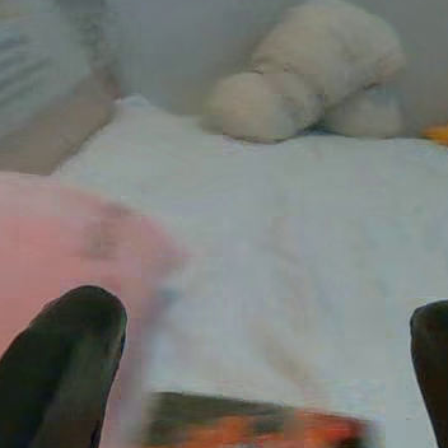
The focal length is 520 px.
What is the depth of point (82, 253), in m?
0.298
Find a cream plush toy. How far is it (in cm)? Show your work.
Pixel: (322, 64)
Endpoints: (301, 5), (306, 127)
Size in pixels = sqrt((306 - 301)**2 + (127 - 5)**2) = 122 px
Real size ~ 23.5 cm
Distance from the camera = focal length * real size / size in pixels = 520 * 23.5 / 122 = 100.2 cm
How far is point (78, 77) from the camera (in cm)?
93.9
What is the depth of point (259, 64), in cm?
103.9
